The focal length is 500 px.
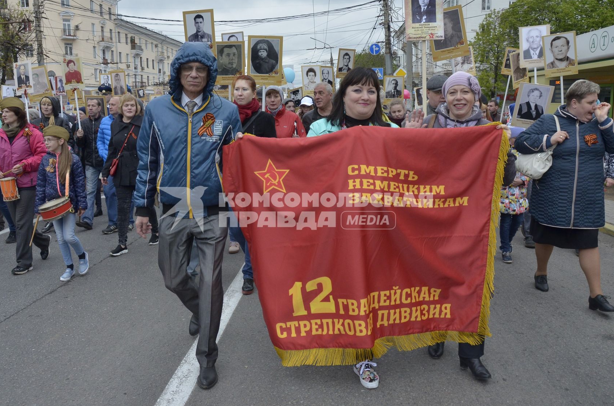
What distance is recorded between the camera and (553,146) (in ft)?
15.1

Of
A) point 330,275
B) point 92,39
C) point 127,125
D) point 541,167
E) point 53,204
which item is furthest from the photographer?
point 92,39

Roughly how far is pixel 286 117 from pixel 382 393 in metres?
4.03

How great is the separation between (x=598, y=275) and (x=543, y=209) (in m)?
0.74

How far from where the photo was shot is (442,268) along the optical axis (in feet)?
10.6

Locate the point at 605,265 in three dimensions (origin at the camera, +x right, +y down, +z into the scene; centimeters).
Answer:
(354, 74, 606)

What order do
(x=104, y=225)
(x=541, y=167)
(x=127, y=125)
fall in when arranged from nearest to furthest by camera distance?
1. (x=541, y=167)
2. (x=127, y=125)
3. (x=104, y=225)

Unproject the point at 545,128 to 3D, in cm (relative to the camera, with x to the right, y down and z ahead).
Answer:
(217, -68, 466)

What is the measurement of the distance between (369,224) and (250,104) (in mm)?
2571

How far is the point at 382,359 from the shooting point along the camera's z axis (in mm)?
3632

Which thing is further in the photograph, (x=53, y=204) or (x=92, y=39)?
(x=92, y=39)

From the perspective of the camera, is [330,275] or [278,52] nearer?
[330,275]

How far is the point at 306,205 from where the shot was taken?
315 cm

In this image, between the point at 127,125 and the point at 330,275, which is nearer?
the point at 330,275

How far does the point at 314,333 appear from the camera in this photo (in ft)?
10.3

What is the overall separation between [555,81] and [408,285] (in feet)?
48.5

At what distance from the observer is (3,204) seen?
761cm

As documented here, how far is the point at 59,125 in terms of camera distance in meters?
8.67

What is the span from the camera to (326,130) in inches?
133

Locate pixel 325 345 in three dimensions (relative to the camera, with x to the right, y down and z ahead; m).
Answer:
(0.12, 0.89, 3.14)

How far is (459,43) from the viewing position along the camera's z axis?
8.18 metres

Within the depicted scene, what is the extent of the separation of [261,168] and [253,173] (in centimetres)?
6

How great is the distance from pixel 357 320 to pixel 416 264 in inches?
20.2
